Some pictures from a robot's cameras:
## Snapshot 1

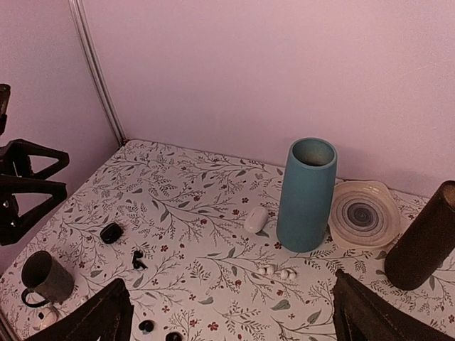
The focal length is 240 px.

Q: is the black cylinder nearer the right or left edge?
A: Right
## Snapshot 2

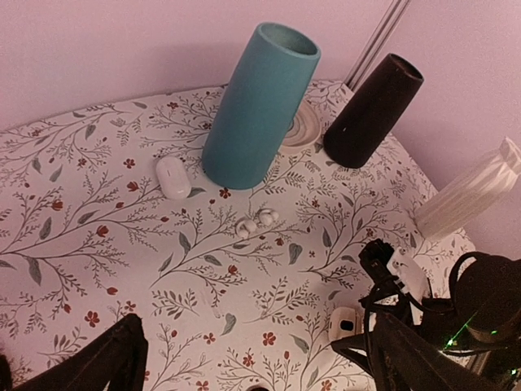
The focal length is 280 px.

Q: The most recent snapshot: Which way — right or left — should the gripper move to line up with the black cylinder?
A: Right
